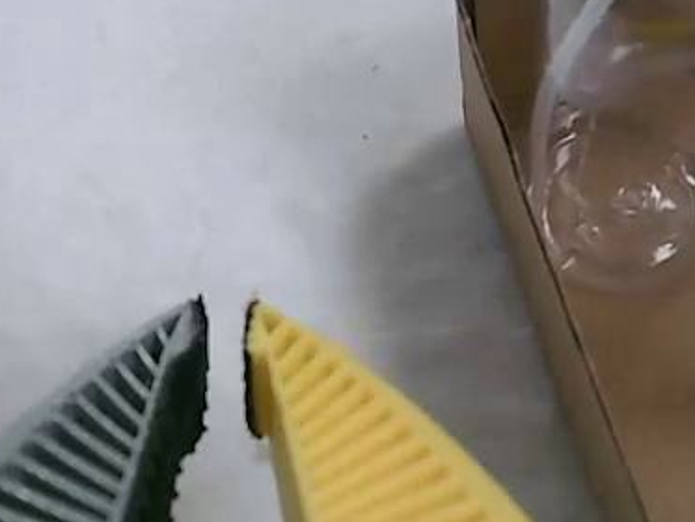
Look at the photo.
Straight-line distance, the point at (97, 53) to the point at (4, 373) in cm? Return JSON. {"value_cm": 9.4}
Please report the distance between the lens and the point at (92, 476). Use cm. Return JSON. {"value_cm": 9.2}
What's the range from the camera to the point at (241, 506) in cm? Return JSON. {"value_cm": 17.7}
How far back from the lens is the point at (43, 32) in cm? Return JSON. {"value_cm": 23.7}
